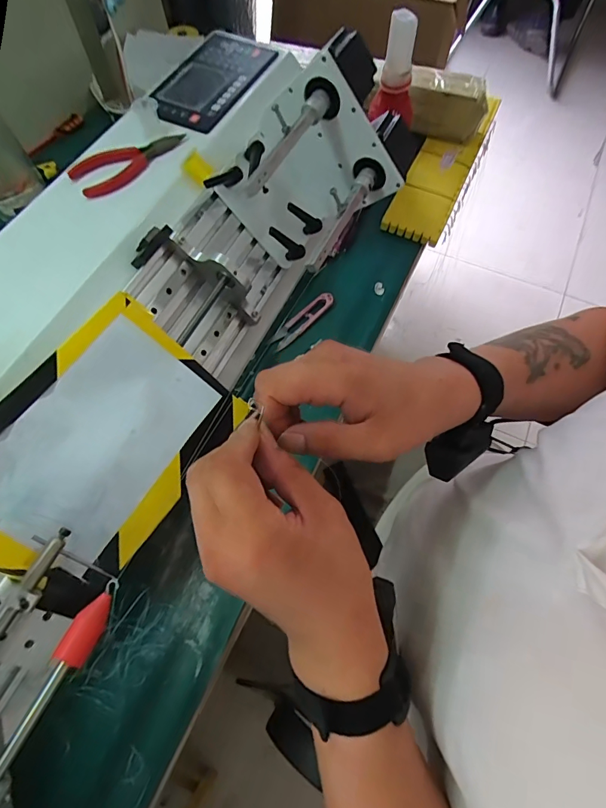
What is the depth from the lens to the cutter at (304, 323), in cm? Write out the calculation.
Edges: (271, 344), (331, 293)
Physical span parallel to the image plane ~ 9.4 cm
Apparent span = sqrt((331 - 271)**2 + (344 - 293)**2) = 79 px
Focal length ~ 420 px
Distance from the camera = focal length * physical span / apparent span = 420 * 9.4 / 79 = 50.0 cm
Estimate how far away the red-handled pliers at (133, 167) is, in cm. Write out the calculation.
Edges: (72, 181), (183, 134)
Physical span parallel to the image plane ~ 12.7 cm
Apparent span = sqrt((183 - 72)**2 + (181 - 134)**2) = 121 px
Distance from the camera = focal length * physical span / apparent span = 420 * 12.7 / 121 = 44.1 cm
